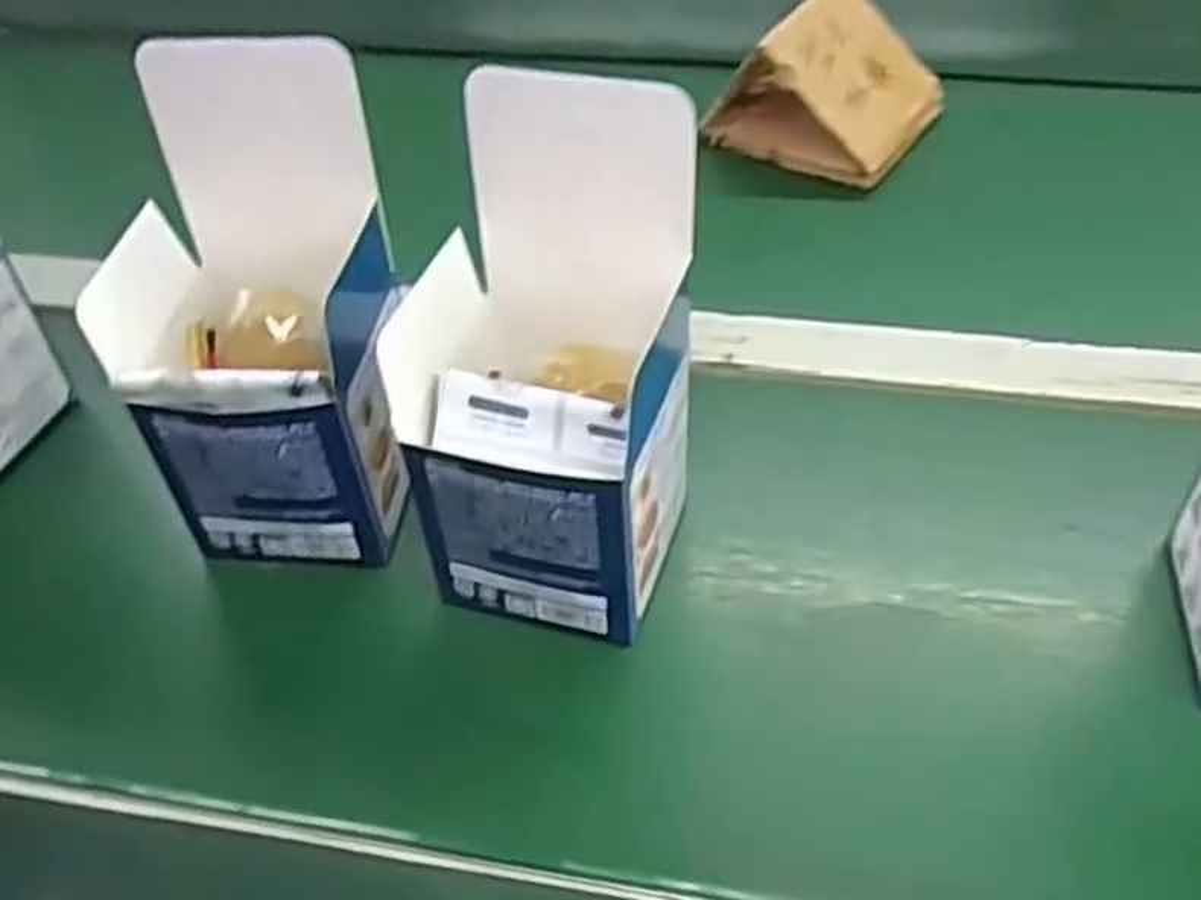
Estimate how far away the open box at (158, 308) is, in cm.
42.0
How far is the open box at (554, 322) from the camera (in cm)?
39.6
